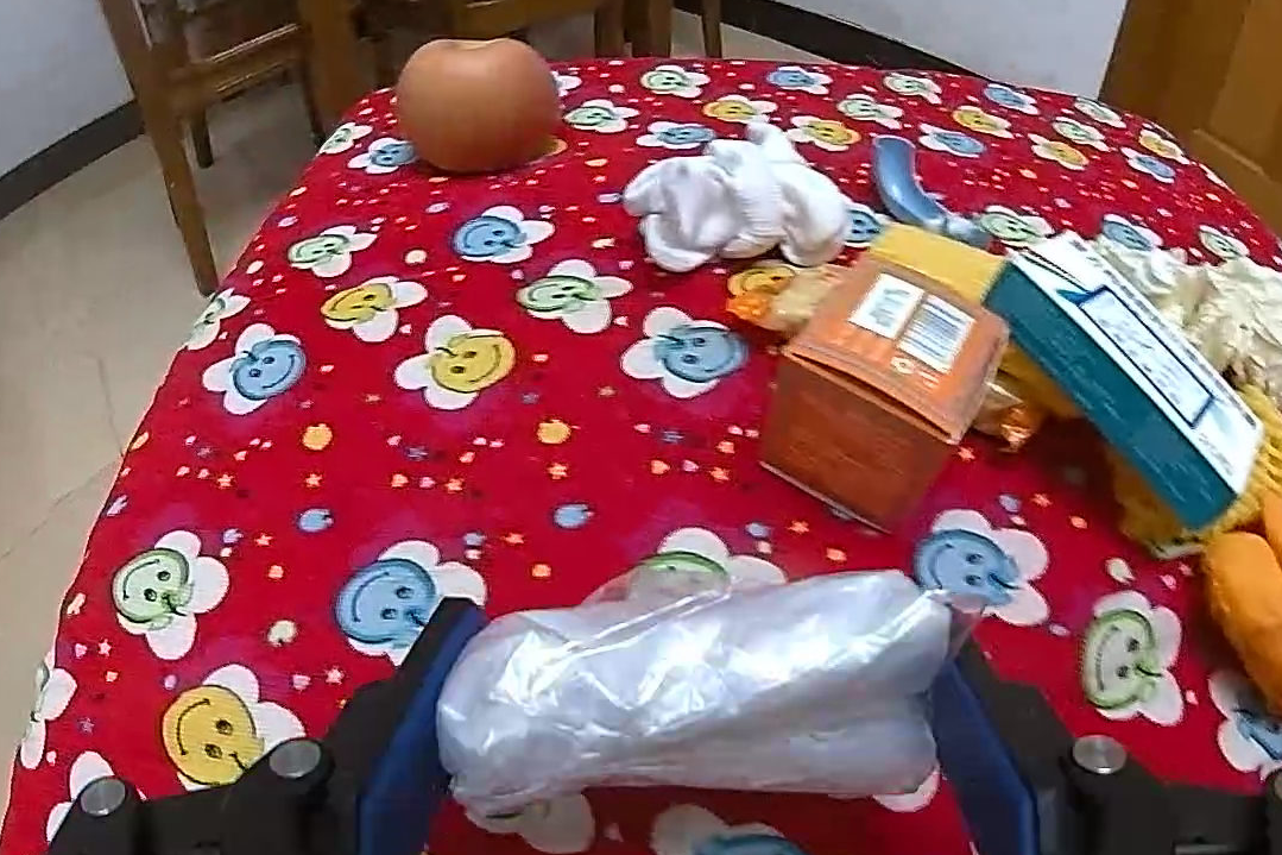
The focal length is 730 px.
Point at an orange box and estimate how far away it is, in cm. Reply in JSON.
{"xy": [882, 382], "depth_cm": 15.7}
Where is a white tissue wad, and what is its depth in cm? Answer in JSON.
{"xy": [776, 687], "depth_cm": 8.7}
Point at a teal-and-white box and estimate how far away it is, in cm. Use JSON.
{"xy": [1073, 313], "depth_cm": 17.0}
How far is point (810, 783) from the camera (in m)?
0.095
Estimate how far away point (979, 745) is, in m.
0.080
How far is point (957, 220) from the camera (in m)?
0.266
